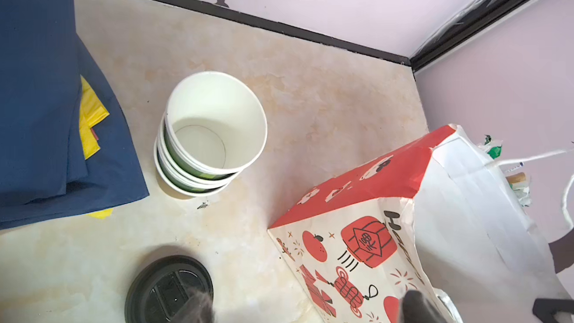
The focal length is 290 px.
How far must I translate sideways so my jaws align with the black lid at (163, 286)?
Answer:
left by 5.8 in
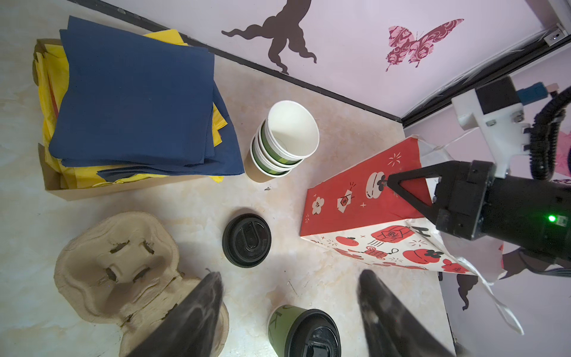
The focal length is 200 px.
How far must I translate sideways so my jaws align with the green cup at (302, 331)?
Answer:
right by 0.8 in
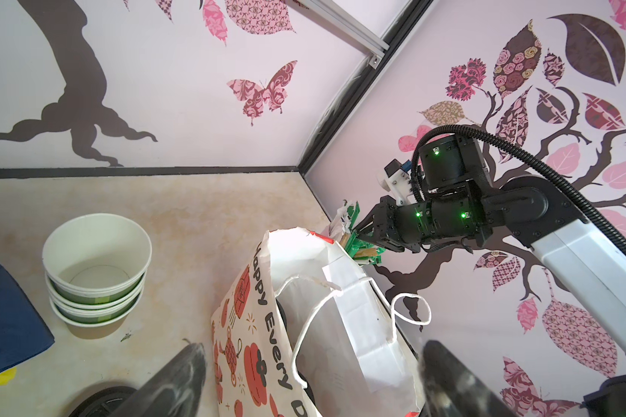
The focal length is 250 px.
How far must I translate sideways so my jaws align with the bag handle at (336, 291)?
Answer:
right by 1.3 in
